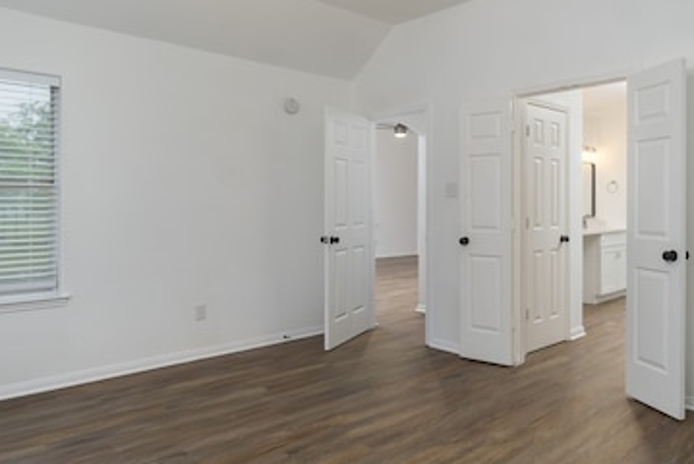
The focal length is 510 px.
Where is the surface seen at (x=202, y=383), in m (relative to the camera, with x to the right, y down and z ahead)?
(-1.05, 1.16, 4.16)

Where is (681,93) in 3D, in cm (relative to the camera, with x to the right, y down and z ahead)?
(202, -84, 277)

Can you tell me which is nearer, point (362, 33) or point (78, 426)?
point (78, 426)

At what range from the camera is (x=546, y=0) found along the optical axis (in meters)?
3.84

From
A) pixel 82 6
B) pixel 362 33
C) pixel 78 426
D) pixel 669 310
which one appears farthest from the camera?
pixel 362 33

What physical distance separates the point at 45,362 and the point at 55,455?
1316 mm

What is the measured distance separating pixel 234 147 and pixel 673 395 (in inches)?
164

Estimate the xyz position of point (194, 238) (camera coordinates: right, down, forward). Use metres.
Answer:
(-1.29, 0.06, 4.88)

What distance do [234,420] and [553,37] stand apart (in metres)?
3.60

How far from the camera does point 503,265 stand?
4138 millimetres

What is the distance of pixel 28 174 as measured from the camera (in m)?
4.28

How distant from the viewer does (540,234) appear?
4461mm

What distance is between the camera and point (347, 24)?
196 inches

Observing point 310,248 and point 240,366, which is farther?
point 310,248

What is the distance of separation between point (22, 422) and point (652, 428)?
3903 millimetres

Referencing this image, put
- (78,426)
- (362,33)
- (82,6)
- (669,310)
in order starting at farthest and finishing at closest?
(362,33), (82,6), (78,426), (669,310)

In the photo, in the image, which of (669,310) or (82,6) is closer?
(669,310)

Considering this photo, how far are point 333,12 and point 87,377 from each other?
12.1ft

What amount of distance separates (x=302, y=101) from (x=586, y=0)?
2.94 m

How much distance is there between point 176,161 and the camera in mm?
4786

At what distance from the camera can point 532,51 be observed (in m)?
3.96

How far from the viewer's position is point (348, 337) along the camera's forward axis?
5237mm

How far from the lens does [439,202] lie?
4.74 m
